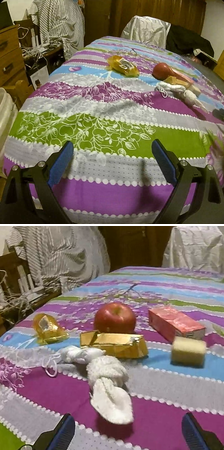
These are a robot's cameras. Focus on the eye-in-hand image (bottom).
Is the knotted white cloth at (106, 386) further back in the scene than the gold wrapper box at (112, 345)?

No.

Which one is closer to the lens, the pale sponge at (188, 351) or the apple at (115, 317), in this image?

The pale sponge.

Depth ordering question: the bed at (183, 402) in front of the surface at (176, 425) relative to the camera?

No.

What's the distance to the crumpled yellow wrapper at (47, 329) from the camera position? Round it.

About 33 cm.

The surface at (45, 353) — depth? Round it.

About 29 cm.

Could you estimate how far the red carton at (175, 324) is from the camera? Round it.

About 28 cm.

